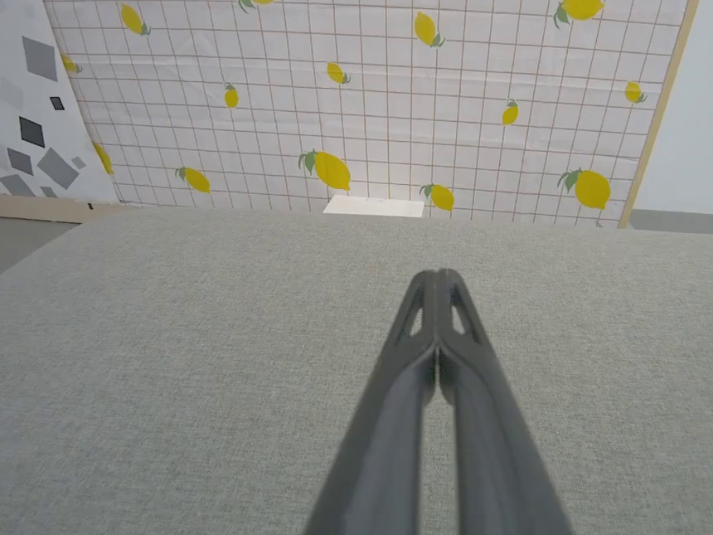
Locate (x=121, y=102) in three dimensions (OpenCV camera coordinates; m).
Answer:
(-0.482, -0.342, 0.899)

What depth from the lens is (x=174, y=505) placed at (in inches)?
7.87

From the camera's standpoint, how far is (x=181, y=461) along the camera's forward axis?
217mm

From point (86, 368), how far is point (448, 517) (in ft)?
0.755

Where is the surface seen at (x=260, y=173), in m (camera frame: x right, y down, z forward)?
(-0.208, -0.206, 0.928)

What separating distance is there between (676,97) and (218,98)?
96.5 cm

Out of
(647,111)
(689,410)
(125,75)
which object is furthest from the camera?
(125,75)

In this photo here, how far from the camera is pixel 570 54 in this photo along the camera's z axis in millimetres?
651

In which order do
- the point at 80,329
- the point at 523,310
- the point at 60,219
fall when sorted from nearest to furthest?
the point at 523,310, the point at 80,329, the point at 60,219

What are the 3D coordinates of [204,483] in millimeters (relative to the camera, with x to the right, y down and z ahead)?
(-72, 102, 207)

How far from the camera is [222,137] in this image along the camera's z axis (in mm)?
898

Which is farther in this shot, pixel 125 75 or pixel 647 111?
pixel 125 75

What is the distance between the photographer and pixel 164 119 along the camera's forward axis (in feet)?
2.960

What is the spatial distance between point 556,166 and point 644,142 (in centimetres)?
16.6

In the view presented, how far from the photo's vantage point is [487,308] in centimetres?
28.5

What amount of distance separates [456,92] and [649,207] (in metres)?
0.603

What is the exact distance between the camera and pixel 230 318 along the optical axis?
11.85 inches

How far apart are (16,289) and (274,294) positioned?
0.211m

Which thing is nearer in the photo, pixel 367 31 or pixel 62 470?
pixel 62 470

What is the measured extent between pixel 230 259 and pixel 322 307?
110 mm

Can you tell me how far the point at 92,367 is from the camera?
27.5 centimetres

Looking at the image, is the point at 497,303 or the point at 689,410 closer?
the point at 689,410

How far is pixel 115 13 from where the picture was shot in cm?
79.8
